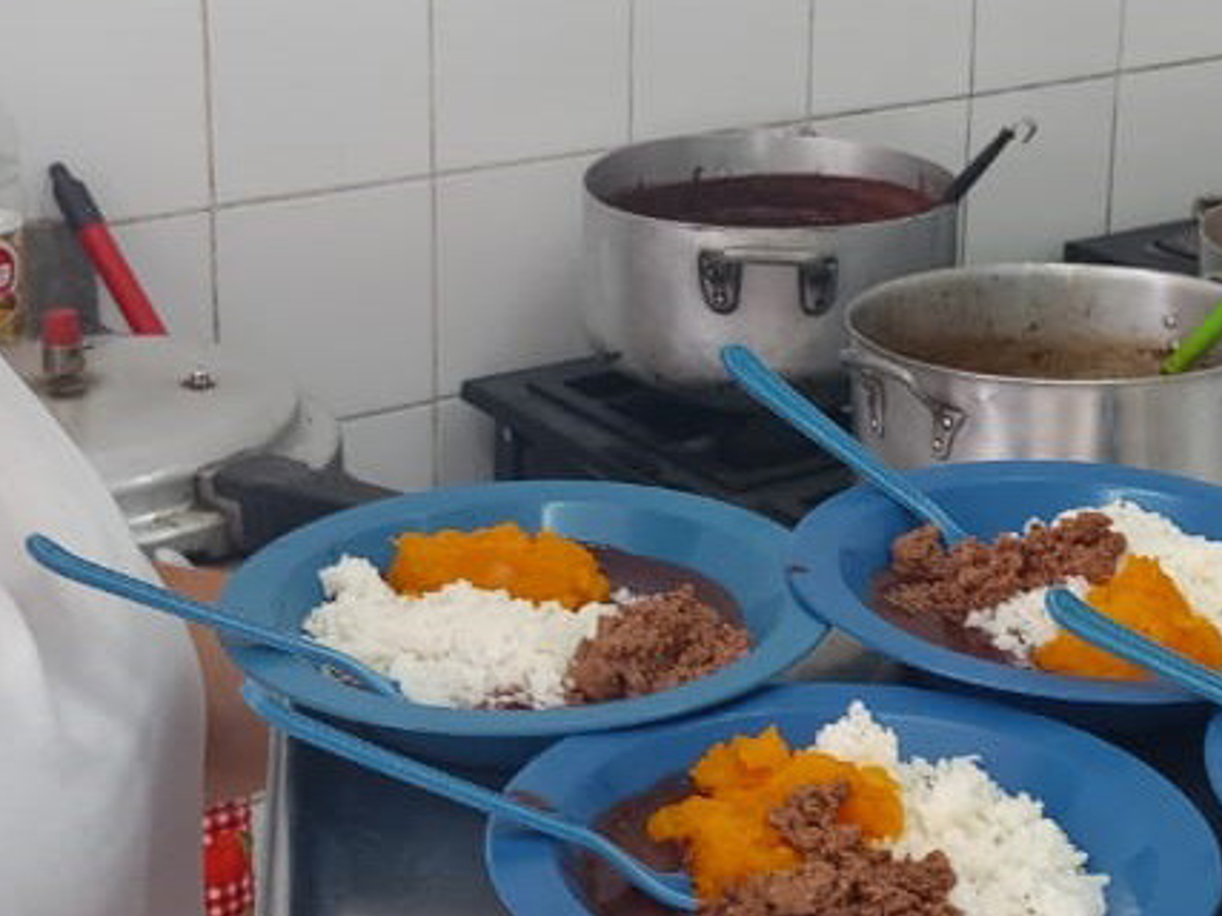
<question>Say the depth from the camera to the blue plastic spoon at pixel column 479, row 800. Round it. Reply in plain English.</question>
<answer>I'd say 93 centimeters.</answer>
